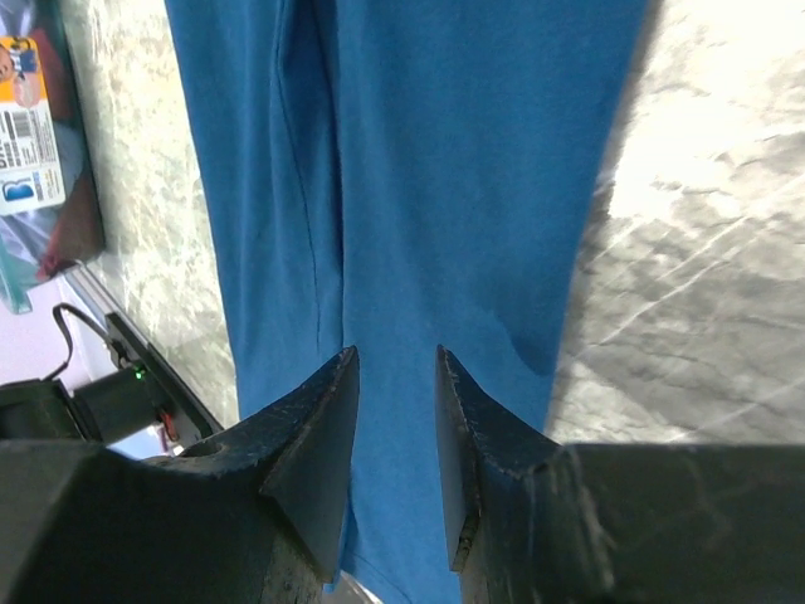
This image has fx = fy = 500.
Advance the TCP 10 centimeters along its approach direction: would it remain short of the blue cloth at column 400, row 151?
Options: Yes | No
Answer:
No
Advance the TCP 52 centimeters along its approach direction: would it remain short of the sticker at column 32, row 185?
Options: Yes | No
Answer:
No
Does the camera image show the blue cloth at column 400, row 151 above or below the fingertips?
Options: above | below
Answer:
above
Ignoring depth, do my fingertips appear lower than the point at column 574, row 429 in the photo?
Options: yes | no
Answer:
no
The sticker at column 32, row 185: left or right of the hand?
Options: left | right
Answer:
left
